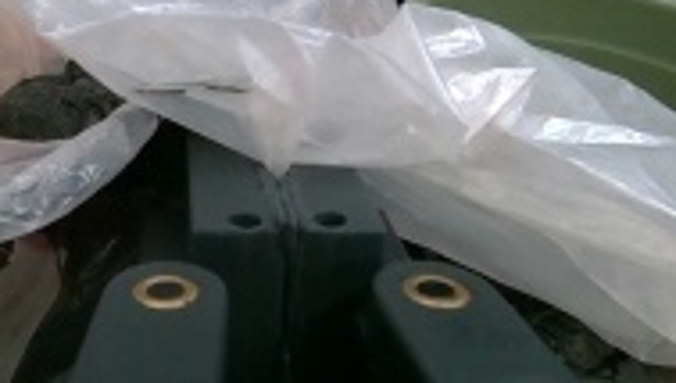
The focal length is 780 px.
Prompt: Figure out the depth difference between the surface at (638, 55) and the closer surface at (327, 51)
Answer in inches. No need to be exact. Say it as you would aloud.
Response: twelve inches

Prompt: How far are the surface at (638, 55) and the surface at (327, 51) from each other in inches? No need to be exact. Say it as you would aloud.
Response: fourteen inches

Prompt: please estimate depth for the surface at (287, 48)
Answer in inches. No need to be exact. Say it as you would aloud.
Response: four inches

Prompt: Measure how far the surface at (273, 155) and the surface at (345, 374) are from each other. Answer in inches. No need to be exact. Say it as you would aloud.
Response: one inch

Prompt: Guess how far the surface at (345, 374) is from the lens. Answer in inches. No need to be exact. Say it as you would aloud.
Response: three inches

